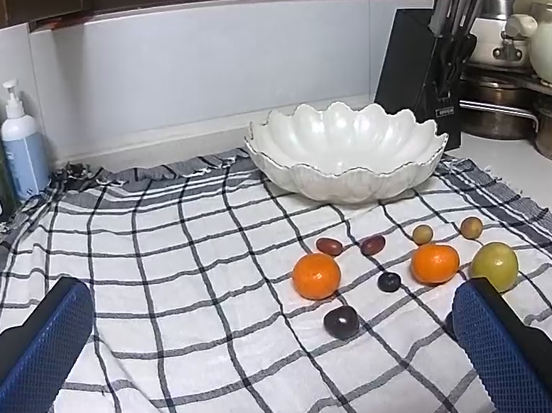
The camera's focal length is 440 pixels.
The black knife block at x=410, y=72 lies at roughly 67.6 cm from the camera.
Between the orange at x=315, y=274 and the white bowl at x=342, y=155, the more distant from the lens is the white bowl.
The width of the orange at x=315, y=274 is 4.4 cm.
